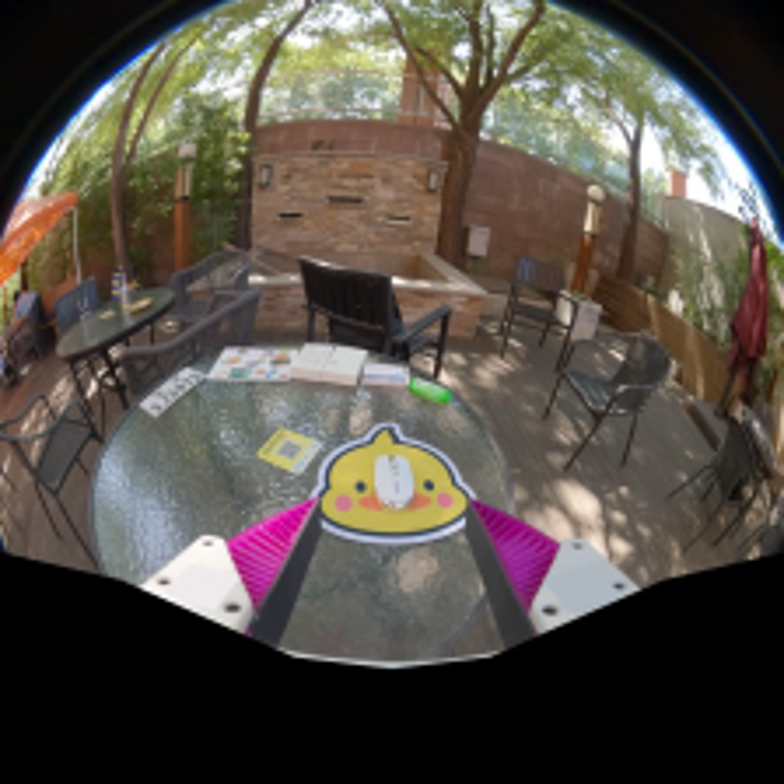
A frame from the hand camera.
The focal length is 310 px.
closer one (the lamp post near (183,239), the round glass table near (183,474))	round glass table
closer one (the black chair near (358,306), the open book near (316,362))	open book
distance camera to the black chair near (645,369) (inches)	51.1
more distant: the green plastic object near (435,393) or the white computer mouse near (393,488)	green plastic object
